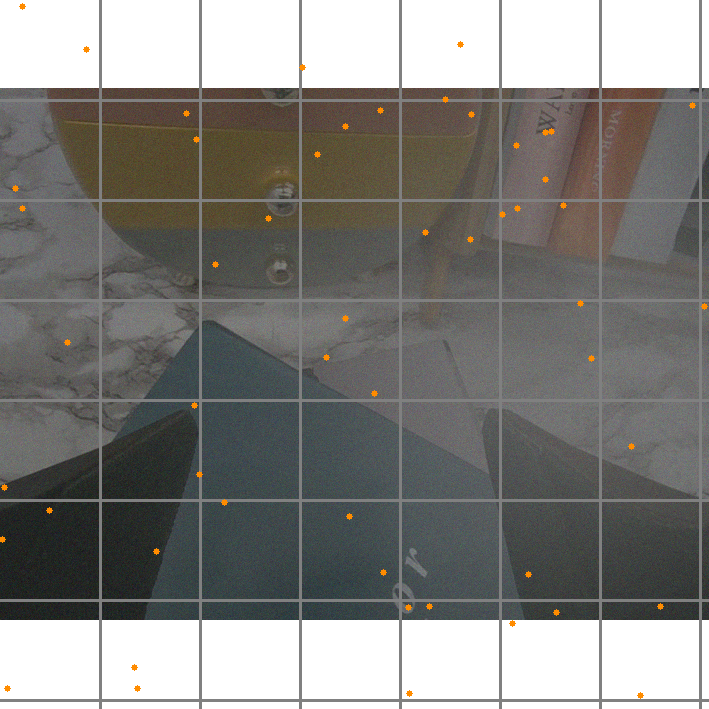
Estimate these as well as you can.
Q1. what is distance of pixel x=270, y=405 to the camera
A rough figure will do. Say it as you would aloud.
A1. twenty-one centimetres

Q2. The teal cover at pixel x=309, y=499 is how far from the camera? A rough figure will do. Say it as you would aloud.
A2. twenty centimetres

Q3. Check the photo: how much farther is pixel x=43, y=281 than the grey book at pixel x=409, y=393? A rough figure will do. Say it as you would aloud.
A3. twelve centimetres

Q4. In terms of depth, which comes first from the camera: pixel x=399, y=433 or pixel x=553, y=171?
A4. pixel x=399, y=433

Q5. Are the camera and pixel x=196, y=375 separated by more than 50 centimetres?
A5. no

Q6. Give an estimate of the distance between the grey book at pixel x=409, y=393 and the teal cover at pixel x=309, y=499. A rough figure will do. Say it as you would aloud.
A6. nine centimetres

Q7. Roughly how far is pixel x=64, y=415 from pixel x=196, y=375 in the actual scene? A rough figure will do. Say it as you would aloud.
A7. twenty centimetres

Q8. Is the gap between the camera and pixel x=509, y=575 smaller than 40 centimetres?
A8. yes

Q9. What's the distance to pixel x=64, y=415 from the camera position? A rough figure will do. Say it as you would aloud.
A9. thirty-five centimetres

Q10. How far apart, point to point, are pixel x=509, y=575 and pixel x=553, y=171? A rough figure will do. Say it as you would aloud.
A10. twenty-two centimetres

